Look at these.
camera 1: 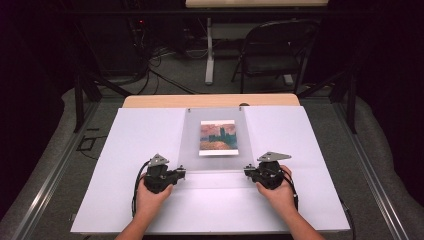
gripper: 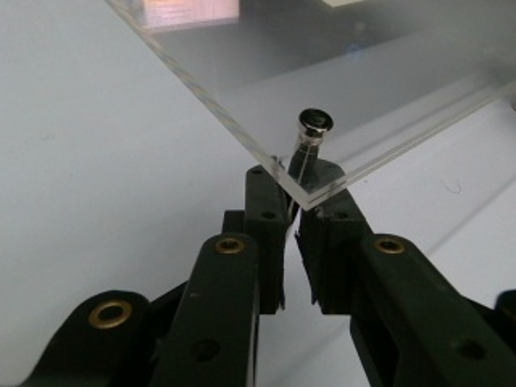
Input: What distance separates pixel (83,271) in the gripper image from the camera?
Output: Approx. 0.110 m.
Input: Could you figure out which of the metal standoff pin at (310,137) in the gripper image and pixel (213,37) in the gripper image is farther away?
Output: Pixel (213,37) in the gripper image.
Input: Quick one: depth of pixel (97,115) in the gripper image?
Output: Approx. 0.141 m.
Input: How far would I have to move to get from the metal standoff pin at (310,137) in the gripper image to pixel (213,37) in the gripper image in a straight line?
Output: Approx. 0.122 m.
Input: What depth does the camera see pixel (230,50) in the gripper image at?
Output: Approx. 0.180 m.
